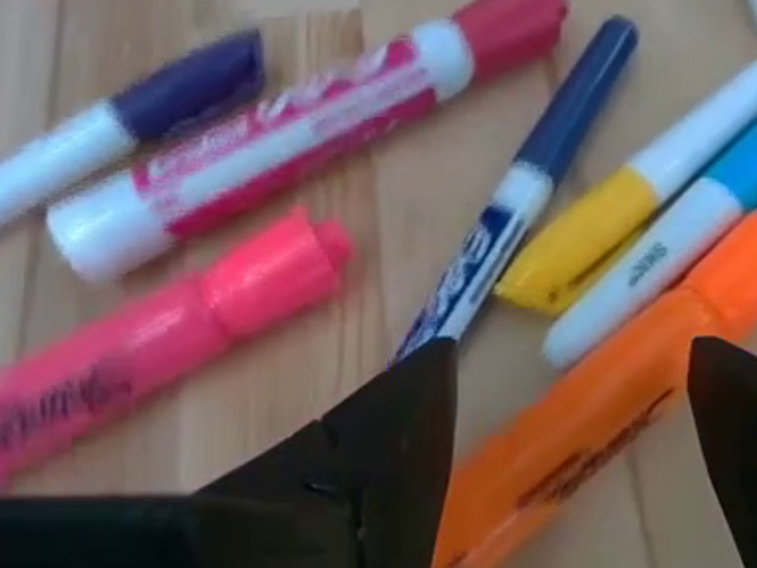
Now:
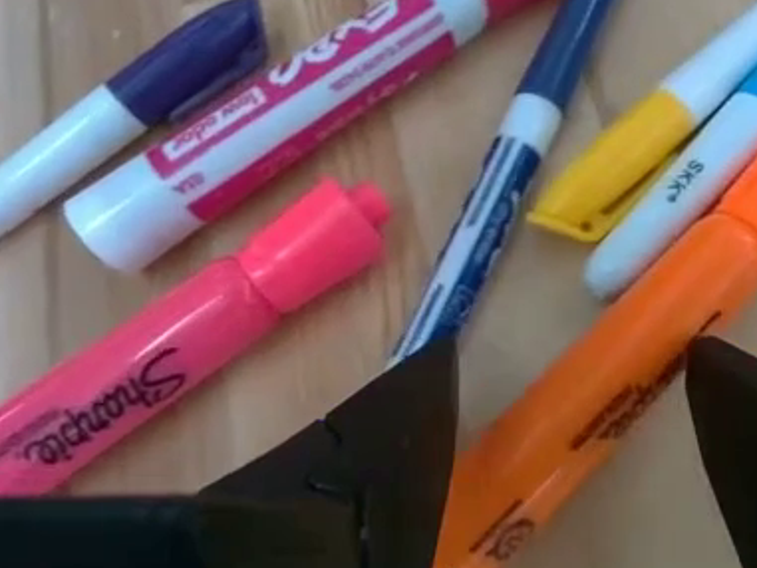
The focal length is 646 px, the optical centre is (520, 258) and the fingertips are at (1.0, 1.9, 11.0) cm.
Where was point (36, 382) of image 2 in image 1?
out of view
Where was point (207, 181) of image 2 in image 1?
[185, 203]
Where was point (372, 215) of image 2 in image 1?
[335, 253]
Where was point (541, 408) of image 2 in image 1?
[497, 464]
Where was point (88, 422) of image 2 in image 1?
[34, 417]
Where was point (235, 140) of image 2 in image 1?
[216, 167]
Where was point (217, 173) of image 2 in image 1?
[195, 197]
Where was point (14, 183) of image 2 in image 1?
[7, 185]
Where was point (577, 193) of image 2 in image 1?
[543, 265]
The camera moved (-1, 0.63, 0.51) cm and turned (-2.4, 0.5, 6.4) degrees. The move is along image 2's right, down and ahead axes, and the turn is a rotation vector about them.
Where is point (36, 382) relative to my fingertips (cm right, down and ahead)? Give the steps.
Same point in image 1: out of view, so can't triangulate
Depth by eye ~ 11.7 cm
Right of the camera = (x - centre x) * depth / focal length = (36 - 520) * 11.7 / 646 = -8.8 cm
Down from the camera = (y - centre y) * depth / focal length = (382 - 258) * 11.7 / 646 = 2.2 cm
Offset = (right, down, depth) - fingertips = (-8.8, 2.2, 11.7) - (1.0, 1.9, 11.0) = (-9.8, 0.3, 0.7) cm
Would closing now pinch that exact spot? no
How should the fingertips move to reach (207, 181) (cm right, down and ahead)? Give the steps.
Same point in image 1: (185, 203)
Lens distortion: small
Corrected for the turn = (185, 203) rotated by (2.4, -0.5, -6.4) degrees = (171, 214)
Disparity in x = 171 - 207 = -36 px
Pixels from centre = 171 - 520 = -349 px
Depth = (focal length * move right - pixels from centre * move ahead) / disparity = (646 * (-1) - (-349) * 0.51) / (-36) = (-646 - (-177.99)) / (-36) = -468.01 / (-36) = 13.0 cm
Right of the camera = (x - centre x) * depth / focal length = (207 - 520) * 13.0 / 646 = -6.3 cm
Down from the camera = (y - centre y) * depth / focal length = (181 - 258) * 13.0 / 646 = -1.5 cm
Offset = (right, down, depth) - fingertips = (-6.3, -1.5, 13.0) - (1.0, 1.9, 11.0) = (-7.3, -3.4, 2.0) cm
Would closing now pinch that exact spot? no
